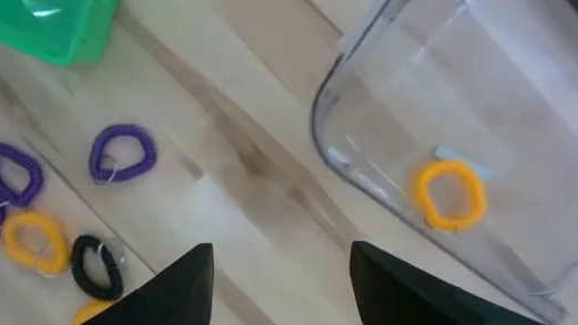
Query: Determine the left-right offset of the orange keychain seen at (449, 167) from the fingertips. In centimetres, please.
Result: 14 right
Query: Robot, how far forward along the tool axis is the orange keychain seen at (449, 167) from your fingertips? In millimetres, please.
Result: 168
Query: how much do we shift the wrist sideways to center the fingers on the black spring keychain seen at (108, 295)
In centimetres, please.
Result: 13 left
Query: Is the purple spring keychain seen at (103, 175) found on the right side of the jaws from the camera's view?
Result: no
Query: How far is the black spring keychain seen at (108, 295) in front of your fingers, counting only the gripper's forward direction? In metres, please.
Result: 0.15
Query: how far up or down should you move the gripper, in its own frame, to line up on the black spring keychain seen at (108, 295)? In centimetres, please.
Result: 12 down
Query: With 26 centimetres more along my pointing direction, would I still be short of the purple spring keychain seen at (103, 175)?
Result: no
